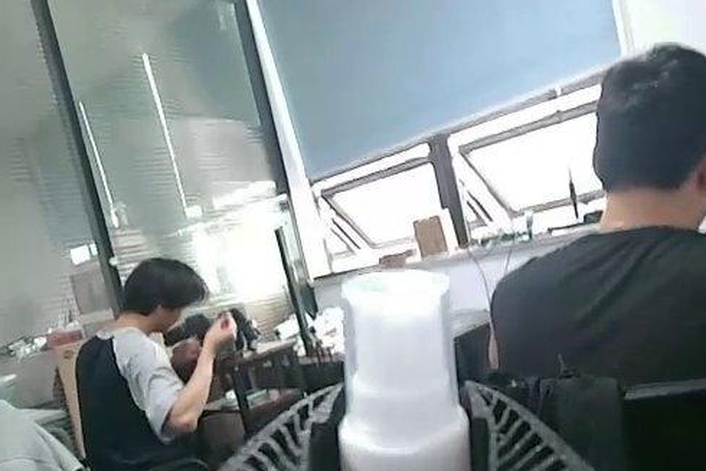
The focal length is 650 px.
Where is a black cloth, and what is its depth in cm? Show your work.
Position in the image: (657, 303)
Edges: (625, 230), (641, 382)
Size in the image = √((641 - 625)² + (382 - 230)²) = 153 px
Real size ≈ 18.1 cm
Distance = focal length · real size / size in the image = 650 · 18.1 / 153 = 76.9 cm
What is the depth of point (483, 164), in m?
2.887
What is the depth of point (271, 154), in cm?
367.4
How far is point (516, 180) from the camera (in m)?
2.793
